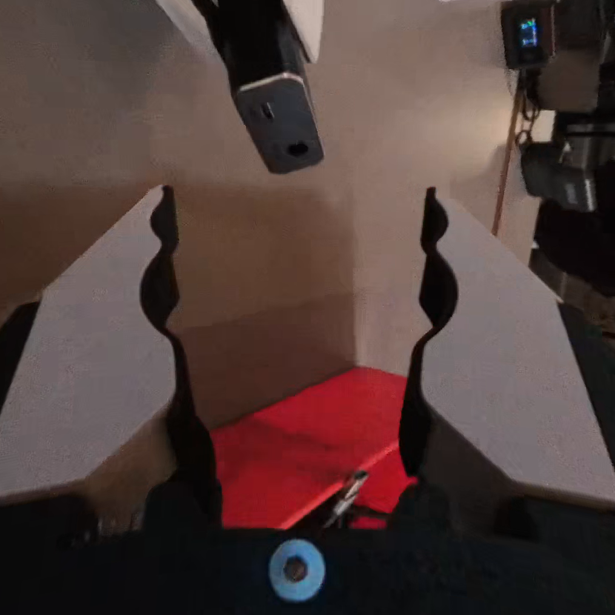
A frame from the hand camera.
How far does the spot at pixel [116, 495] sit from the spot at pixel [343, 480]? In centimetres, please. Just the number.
20.3

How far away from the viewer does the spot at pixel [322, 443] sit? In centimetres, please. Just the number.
30.3

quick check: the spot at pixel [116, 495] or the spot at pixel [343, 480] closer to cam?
spot at pixel [116, 495]

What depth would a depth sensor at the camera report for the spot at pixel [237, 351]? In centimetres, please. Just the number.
32.9

